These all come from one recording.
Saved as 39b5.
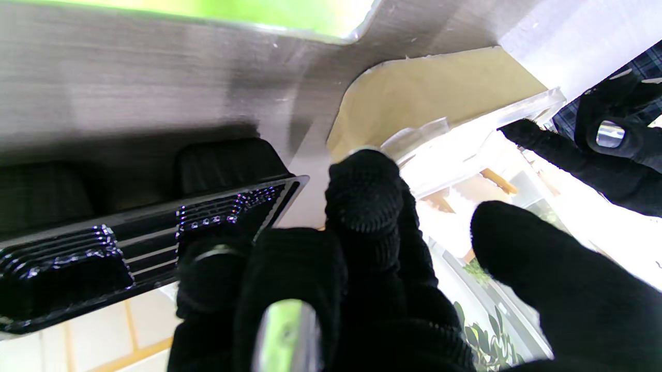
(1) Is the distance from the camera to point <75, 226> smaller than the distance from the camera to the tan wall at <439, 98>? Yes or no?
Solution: yes
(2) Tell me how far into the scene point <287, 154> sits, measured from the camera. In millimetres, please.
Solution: 210
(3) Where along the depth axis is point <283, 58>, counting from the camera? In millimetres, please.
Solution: 126
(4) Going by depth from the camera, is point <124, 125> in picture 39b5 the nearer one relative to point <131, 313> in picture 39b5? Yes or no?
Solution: yes
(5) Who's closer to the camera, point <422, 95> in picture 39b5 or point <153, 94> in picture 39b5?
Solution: point <153, 94> in picture 39b5
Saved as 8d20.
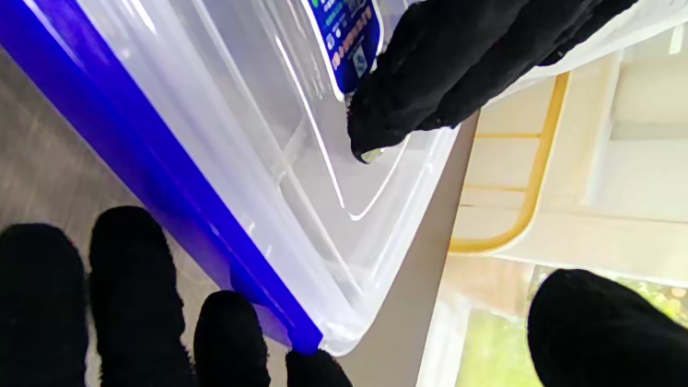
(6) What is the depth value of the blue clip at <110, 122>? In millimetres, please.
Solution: 83
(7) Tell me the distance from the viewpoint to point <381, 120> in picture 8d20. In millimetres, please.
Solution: 143
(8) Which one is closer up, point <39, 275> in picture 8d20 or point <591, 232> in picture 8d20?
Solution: point <39, 275> in picture 8d20
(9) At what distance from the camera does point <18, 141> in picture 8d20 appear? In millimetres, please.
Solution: 136
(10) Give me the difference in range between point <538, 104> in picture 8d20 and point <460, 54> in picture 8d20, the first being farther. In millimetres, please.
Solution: 349
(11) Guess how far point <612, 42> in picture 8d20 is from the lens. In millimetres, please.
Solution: 459
